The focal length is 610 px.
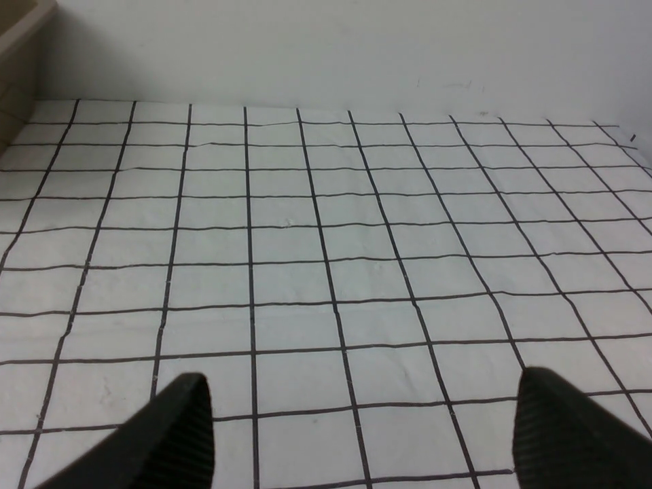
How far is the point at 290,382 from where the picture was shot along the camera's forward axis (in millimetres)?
313

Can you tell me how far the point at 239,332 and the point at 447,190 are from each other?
8.49 inches

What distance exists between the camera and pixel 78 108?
554 millimetres

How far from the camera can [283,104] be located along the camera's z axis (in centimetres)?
57.7

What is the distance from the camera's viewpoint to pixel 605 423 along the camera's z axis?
91 mm

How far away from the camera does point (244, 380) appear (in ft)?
1.026

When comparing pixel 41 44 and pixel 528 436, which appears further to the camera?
pixel 41 44

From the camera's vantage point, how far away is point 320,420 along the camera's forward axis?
0.969 feet

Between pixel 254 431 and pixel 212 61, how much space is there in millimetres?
367

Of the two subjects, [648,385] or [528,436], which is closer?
[528,436]

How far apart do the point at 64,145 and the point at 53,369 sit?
0.245 meters

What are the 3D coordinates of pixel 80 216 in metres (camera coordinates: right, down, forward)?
(-0.164, -0.019, 0.420)

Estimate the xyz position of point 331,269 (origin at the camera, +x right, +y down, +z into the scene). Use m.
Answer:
(0.003, 0.016, 0.389)

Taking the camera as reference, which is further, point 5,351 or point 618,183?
point 618,183

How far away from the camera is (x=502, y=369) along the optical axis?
0.328 metres

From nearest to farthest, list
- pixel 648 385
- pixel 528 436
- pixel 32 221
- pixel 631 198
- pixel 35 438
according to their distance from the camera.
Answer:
pixel 528 436 < pixel 35 438 < pixel 648 385 < pixel 32 221 < pixel 631 198

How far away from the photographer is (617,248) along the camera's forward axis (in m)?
0.425

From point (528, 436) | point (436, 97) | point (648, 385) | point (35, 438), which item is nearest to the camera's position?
point (528, 436)

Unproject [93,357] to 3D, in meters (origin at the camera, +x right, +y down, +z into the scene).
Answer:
(-0.119, 0.058, 0.320)

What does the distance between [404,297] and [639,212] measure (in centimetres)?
21.9

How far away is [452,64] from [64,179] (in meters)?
0.342

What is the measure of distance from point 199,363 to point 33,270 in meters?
0.128

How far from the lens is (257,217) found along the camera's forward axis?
1.411ft
